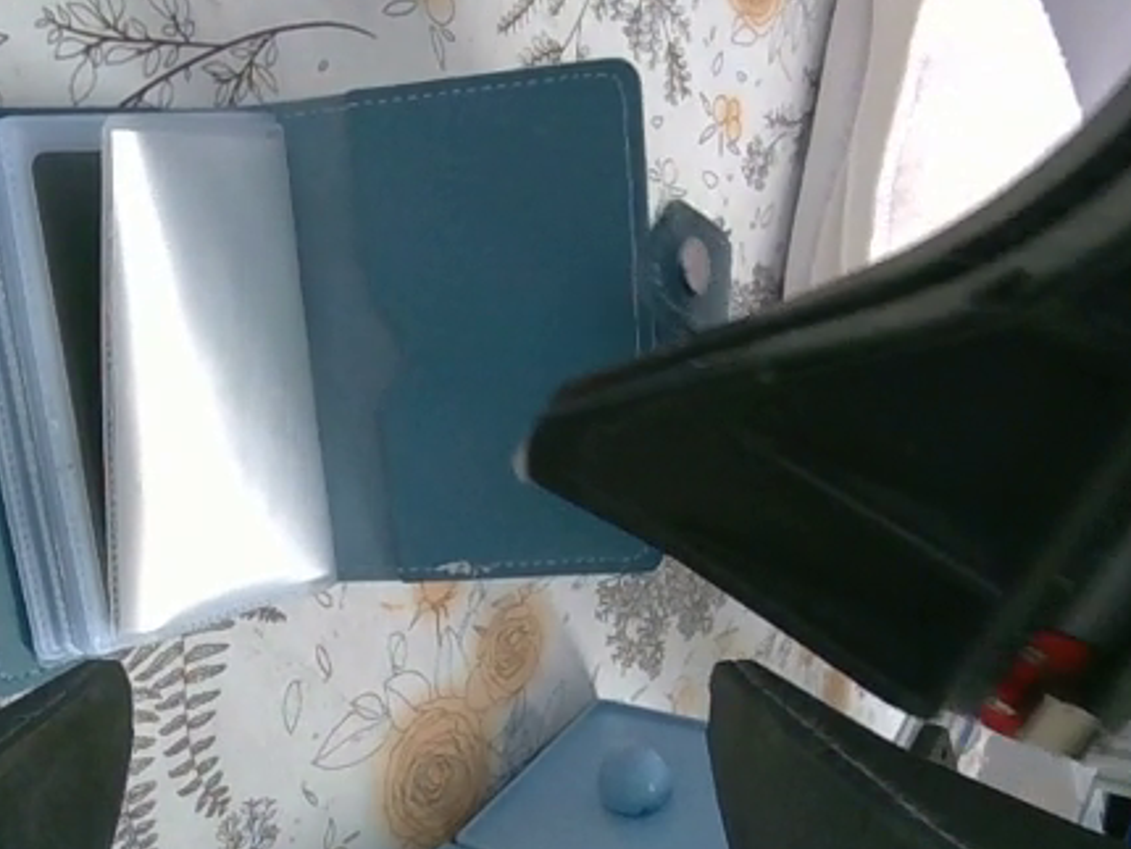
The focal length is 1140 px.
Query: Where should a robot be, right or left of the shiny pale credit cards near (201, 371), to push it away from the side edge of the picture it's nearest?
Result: Left
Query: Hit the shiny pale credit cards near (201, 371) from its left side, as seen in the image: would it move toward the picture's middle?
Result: Yes
